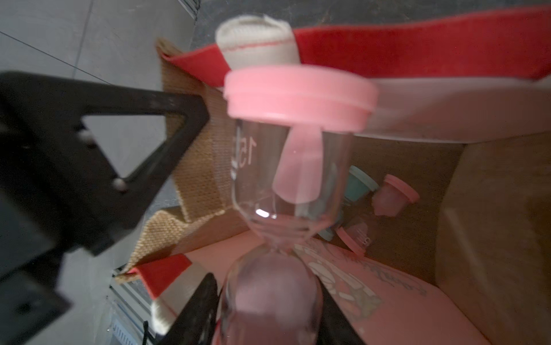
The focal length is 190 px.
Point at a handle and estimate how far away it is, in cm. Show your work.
Location: (256, 41)
Edges: (217, 44), (294, 37)
Span in pixels = √((294 − 217)² + (44 − 37)²) = 77 px
Actual span ≈ 3.1 cm
Depth = focal length × actual span / span in pixels = 190 × 3.1 / 77 = 7.6 cm
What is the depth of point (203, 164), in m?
0.131
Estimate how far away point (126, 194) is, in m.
0.089
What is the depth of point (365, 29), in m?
0.068
